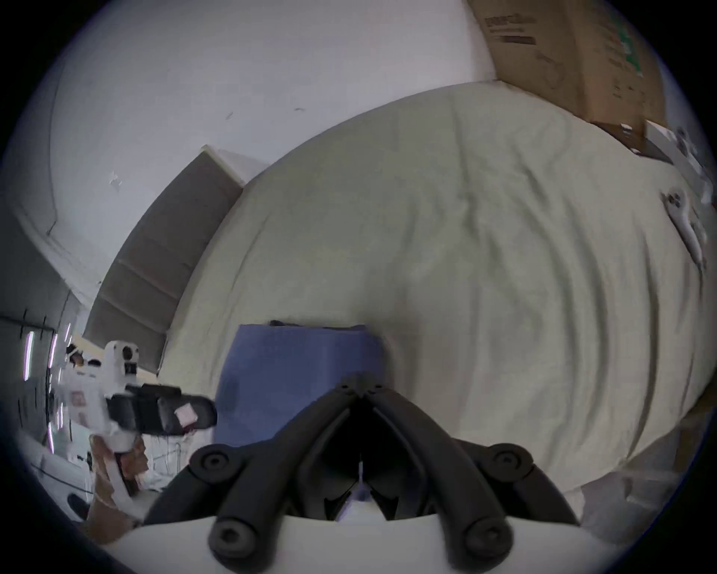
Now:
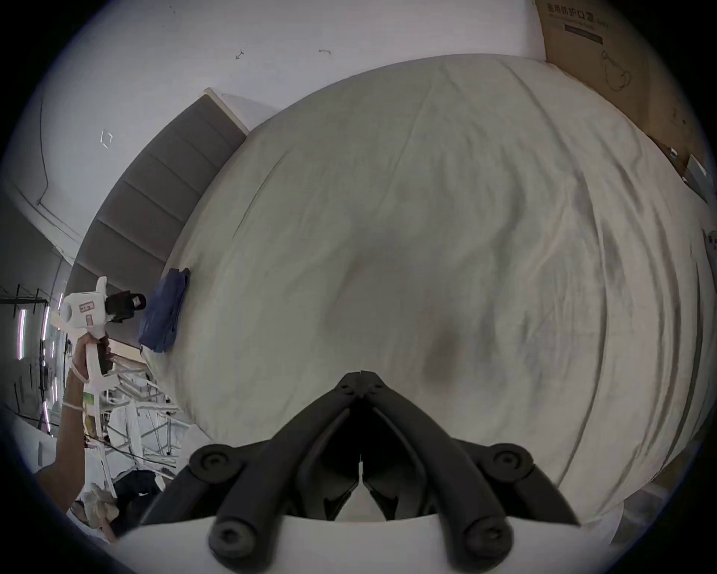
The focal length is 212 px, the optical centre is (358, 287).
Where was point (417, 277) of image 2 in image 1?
[338, 300]
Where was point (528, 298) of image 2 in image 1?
[407, 305]
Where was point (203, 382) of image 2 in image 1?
[211, 387]
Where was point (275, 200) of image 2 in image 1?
[262, 252]
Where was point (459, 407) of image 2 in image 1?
hidden
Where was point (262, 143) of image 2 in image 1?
[255, 195]
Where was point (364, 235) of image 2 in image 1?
[312, 276]
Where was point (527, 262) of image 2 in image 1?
[409, 280]
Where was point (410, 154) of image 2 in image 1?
[348, 211]
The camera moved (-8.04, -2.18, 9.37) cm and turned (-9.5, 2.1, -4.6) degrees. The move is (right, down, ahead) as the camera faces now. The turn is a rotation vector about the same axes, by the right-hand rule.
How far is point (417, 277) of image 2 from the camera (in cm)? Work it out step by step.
In image 1: (338, 300)
Lens distortion: small
Corrected for the turn = (338, 300) rotated by (9.5, -2.1, 4.6) degrees = (330, 263)
Shift in x = 330 - 417 = -87 px
Pixels from centre = 330 - 358 = -28 px
Depth = (focal length · move right - pixels from centre · move ahead) / shift = (212 · (-8.04) - (-28) · 9.37) / (-87) = (-1704.48 - (-262.36)) / (-87) = -1442.12 / (-87) = 16.6 cm
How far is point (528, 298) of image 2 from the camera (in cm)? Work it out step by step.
In image 1: (407, 305)
Lens distortion: too large to triangulate
Estimated depth ≈ 12.0 cm
